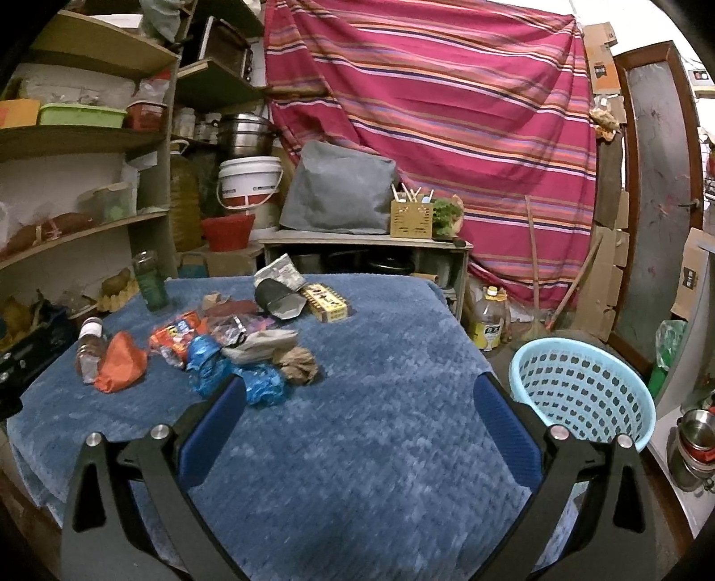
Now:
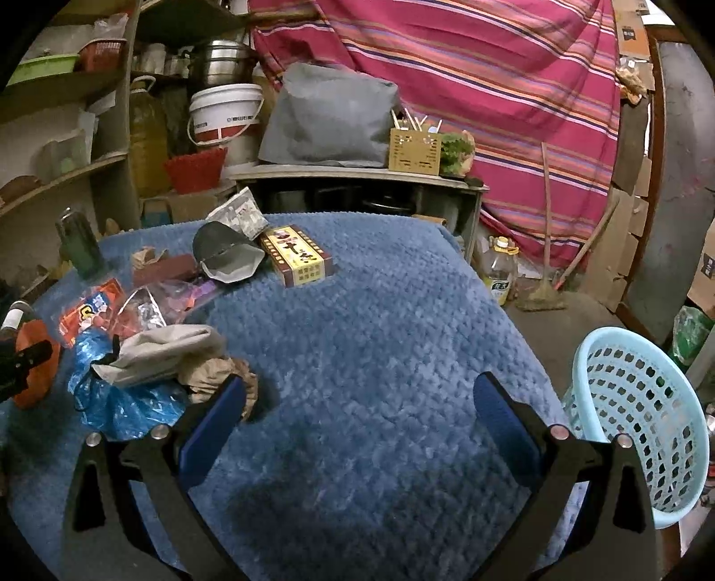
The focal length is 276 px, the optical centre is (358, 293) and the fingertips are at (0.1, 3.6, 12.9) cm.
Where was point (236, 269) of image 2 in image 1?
[287, 310]
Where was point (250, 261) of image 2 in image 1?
[296, 306]
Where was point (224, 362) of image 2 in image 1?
[301, 350]
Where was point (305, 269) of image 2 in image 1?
[335, 311]
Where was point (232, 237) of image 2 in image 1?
[286, 290]
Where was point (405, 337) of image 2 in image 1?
[398, 346]
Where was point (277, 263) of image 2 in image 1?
[315, 307]
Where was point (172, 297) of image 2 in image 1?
[252, 324]
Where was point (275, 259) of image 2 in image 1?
[314, 305]
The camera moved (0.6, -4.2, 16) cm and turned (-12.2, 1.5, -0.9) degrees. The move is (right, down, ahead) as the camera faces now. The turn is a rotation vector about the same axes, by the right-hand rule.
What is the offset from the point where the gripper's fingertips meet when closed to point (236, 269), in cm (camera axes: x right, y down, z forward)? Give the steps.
Same point in image 1: (287, 310)
Lens distortion: too large to triangulate
Depth: about 28.3 cm
Right of the camera: about -13.5 cm
Down from the camera: about -2.7 cm
Offset = (right, down, depth) - fingertips = (-13.5, -2.7, 28.3) - (0.1, 3.6, 12.9) = (-13.6, -6.3, 15.4) cm
Between the fingers? no
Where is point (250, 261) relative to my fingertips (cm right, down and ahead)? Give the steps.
Same point in image 1: (296, 306)
Lens distortion: too large to triangulate
Depth: about 29.9 cm
Right of the camera: about -12.4 cm
Down from the camera: about -3.7 cm
Offset = (right, down, depth) - fingertips = (-12.4, -3.7, 29.9) - (0.1, 3.6, 12.9) = (-12.5, -7.3, 17.0) cm
Between the fingers? no
